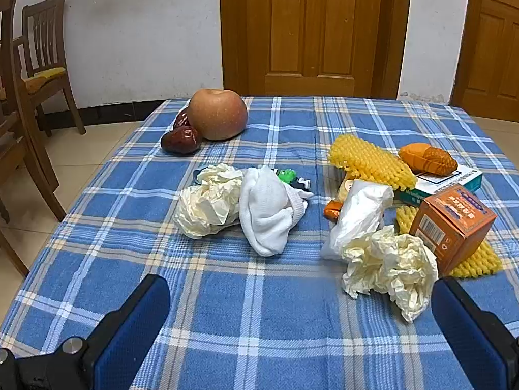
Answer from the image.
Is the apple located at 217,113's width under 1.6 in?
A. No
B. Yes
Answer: A.
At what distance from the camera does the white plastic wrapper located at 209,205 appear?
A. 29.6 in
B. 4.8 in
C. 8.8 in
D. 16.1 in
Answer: C.
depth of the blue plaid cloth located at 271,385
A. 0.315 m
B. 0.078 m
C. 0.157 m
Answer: C.
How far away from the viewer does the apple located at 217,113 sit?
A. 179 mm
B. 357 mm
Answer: B.
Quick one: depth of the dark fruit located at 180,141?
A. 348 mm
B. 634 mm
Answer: A.
